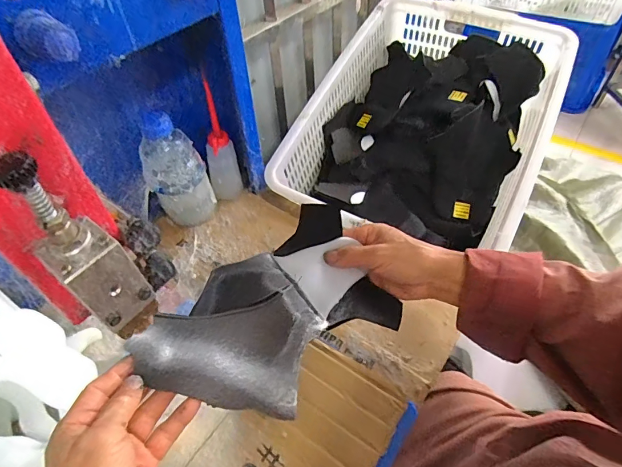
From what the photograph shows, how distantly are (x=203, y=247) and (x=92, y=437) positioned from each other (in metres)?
0.378

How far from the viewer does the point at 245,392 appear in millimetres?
355

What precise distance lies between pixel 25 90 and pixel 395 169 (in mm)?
719

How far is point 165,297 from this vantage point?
571 millimetres

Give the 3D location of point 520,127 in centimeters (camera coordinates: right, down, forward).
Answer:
(43.7, -22.2, 84.7)

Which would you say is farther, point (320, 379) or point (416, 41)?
point (416, 41)

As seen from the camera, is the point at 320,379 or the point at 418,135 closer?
the point at 320,379

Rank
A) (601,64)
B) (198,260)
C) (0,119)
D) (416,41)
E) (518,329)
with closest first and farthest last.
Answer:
(0,119) < (518,329) < (198,260) < (416,41) < (601,64)

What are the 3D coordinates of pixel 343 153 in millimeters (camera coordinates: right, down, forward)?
(67, -167, 844)

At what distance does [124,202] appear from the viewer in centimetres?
61.3

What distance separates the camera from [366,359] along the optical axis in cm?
49.9

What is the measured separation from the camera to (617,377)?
14.30 inches

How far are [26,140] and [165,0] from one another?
30.0 centimetres

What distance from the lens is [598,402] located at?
0.391m

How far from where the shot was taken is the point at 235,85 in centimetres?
57.3

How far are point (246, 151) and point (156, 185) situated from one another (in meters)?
0.148

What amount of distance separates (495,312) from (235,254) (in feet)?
1.206

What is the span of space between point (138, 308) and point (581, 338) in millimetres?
375

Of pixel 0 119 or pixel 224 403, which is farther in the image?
pixel 224 403

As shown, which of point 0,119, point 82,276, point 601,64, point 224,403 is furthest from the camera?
point 601,64

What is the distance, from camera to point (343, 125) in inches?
33.89

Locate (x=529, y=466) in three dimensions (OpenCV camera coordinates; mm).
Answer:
(216, 230, 401)

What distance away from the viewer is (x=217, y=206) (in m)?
0.671
